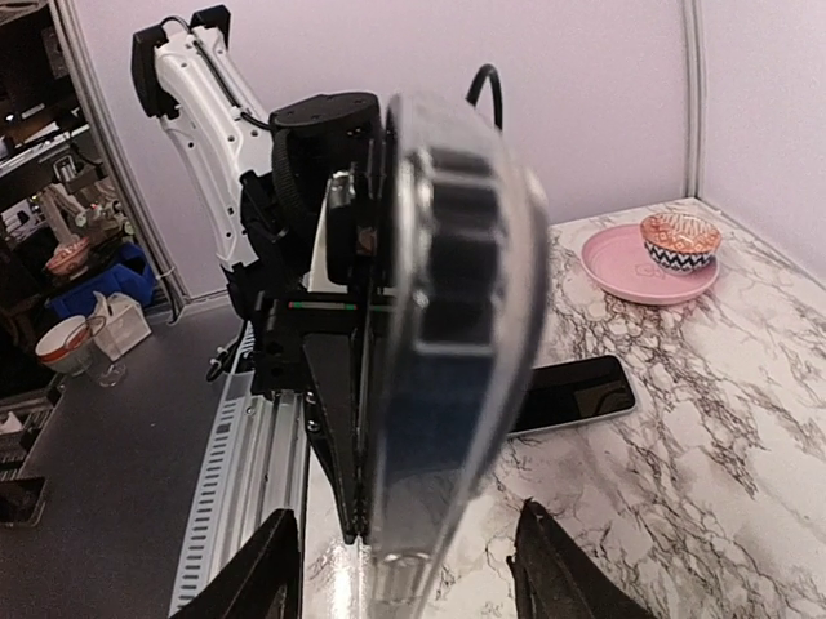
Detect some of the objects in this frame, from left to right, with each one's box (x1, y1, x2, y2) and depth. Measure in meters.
1. red and white bowl: [35, 316, 89, 375]; 0.600 m
2. red and white bowl: [46, 237, 90, 276]; 0.729 m
3. blue plastic bin: [49, 244, 156, 319]; 0.796 m
4. black smartphone: [510, 356, 636, 436]; 0.405 m
5. pink plate: [581, 224, 719, 306]; 0.587 m
6. patterned bowl: [640, 213, 721, 273]; 0.557 m

